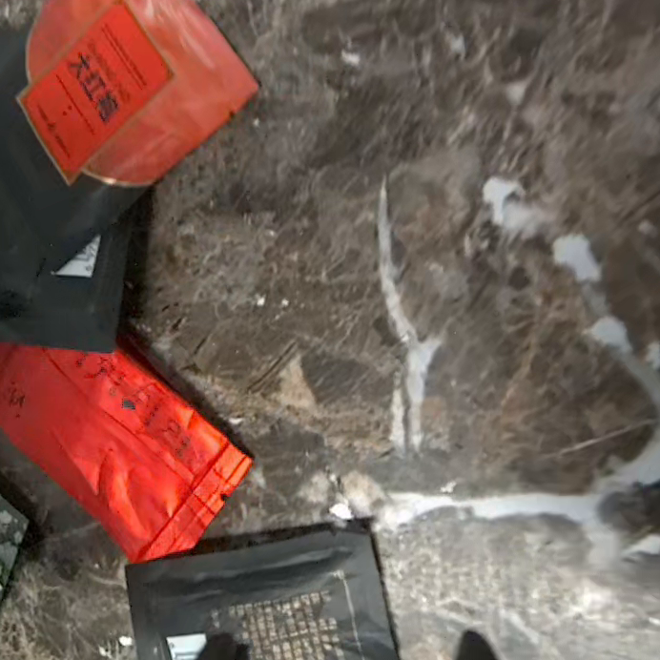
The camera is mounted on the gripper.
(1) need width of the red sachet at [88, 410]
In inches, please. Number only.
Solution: 1.9
